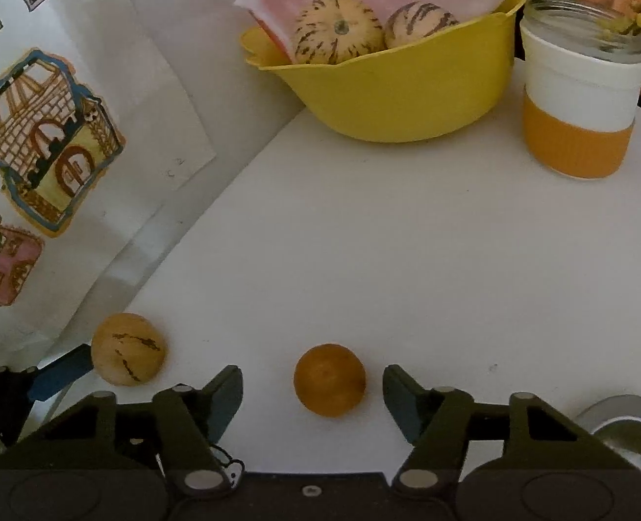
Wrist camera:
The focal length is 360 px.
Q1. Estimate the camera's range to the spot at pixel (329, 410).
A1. 150 mm

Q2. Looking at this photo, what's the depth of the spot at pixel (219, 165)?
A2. 285 mm

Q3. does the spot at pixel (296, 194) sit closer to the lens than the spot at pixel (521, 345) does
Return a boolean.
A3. false

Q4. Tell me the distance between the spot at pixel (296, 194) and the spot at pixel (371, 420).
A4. 165 mm

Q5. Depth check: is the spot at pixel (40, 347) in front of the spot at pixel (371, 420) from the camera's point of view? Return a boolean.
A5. false

